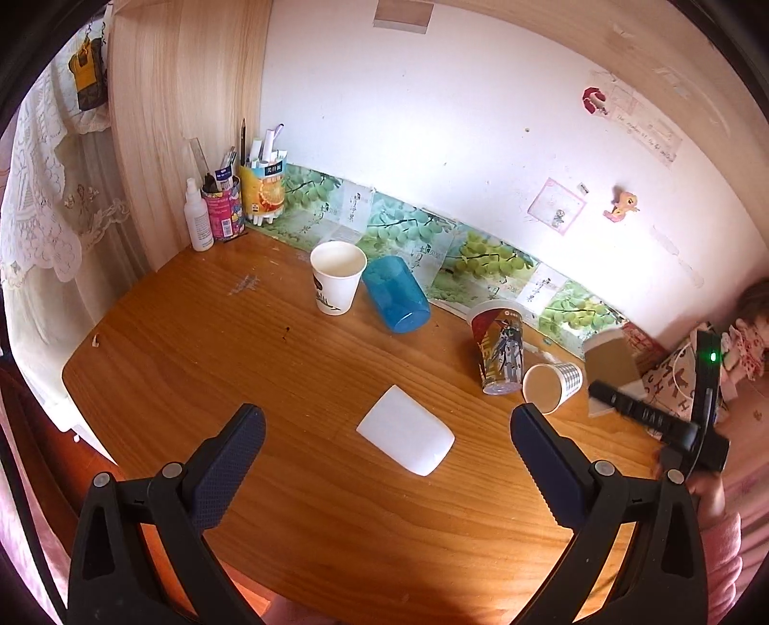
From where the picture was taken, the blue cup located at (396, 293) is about 39 cm away.
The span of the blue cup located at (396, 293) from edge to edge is 6 cm.
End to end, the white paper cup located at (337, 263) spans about 10 cm.
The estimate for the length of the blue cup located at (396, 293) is 11 cm.
